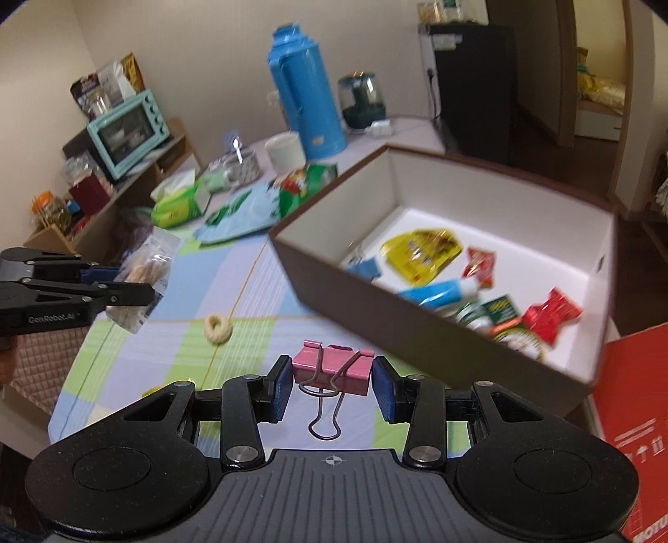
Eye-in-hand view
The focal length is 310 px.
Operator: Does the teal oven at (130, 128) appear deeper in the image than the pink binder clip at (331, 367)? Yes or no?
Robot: Yes.
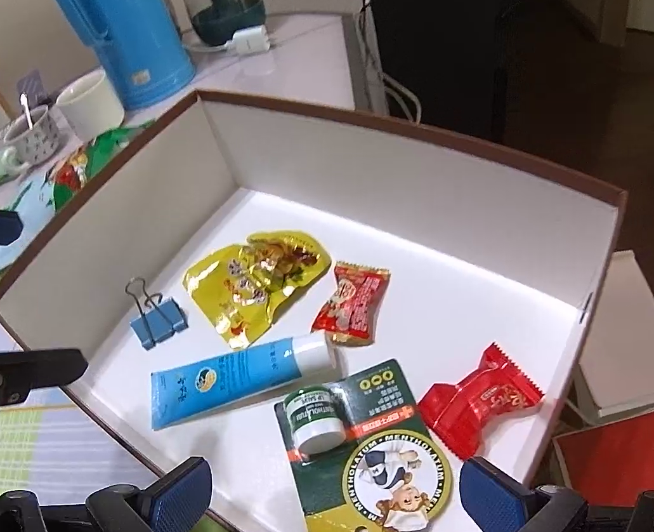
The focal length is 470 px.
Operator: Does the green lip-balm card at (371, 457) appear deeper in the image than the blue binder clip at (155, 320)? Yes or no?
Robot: No.
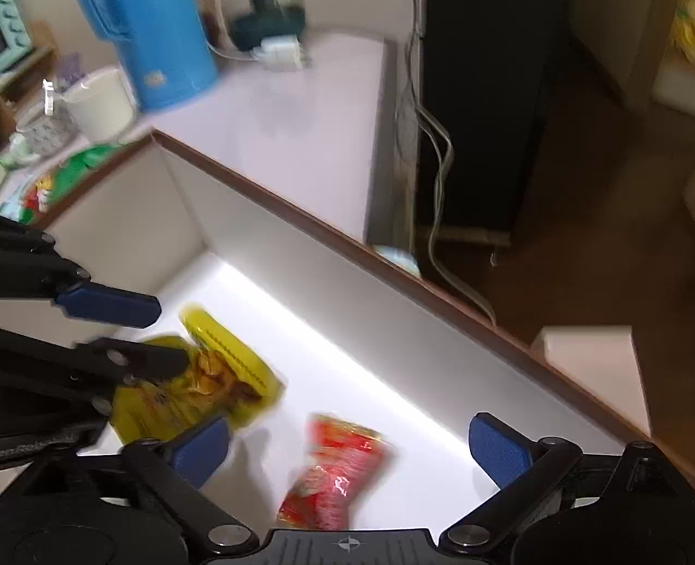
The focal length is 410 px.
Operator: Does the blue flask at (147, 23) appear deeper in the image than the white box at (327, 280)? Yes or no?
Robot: Yes.
